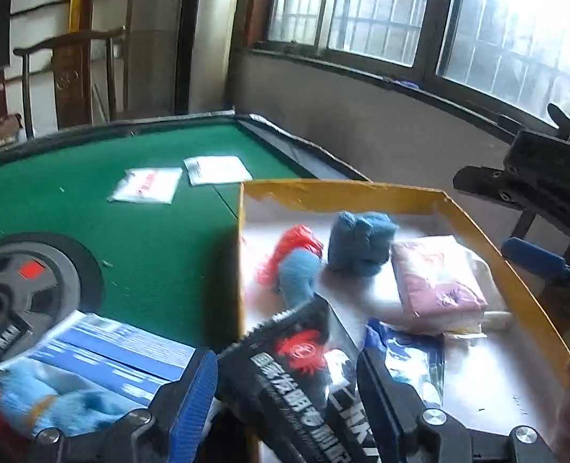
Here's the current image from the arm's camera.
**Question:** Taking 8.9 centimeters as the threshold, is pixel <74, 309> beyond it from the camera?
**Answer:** Yes

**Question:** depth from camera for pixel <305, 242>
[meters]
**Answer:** 0.257 meters

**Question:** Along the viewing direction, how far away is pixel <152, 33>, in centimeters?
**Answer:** 186.0 centimeters

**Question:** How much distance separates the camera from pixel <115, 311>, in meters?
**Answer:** 0.216 meters

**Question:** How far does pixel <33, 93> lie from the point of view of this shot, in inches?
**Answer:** 66.2 inches

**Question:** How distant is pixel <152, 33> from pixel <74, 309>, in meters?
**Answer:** 2.340 meters

